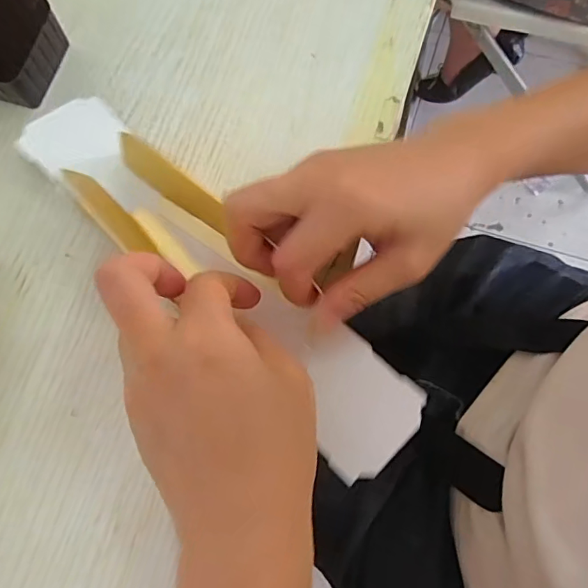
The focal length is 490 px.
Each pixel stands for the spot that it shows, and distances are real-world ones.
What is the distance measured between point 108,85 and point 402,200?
192 mm

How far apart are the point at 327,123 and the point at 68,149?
5.57 inches

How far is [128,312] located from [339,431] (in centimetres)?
11.4

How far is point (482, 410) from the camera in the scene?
34.1cm

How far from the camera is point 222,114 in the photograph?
276 millimetres

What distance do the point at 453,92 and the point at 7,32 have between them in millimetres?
978

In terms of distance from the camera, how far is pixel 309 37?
0.948 feet

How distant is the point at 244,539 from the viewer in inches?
6.43

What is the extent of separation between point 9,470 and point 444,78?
1059mm

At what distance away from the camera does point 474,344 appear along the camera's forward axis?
1.185 feet

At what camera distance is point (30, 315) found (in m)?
0.252

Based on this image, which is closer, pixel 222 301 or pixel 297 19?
pixel 222 301

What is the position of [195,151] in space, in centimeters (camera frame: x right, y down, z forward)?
(-5.5, -8.0, 27.3)

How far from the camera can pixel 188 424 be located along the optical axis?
0.168 metres

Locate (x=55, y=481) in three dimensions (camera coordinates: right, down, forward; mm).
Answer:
(-115, 90, 232)

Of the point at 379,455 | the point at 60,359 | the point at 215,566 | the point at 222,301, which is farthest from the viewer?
the point at 60,359

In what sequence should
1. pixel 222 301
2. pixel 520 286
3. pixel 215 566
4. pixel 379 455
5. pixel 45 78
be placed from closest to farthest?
pixel 215 566, pixel 222 301, pixel 379 455, pixel 45 78, pixel 520 286

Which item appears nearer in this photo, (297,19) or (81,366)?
(81,366)

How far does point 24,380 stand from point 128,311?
10.7 centimetres

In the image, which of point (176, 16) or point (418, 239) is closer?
point (418, 239)

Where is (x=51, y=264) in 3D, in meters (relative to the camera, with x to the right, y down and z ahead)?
(-0.129, -0.015, 0.259)

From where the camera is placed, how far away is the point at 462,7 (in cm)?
65.3

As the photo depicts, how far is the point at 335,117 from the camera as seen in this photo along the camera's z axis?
275mm
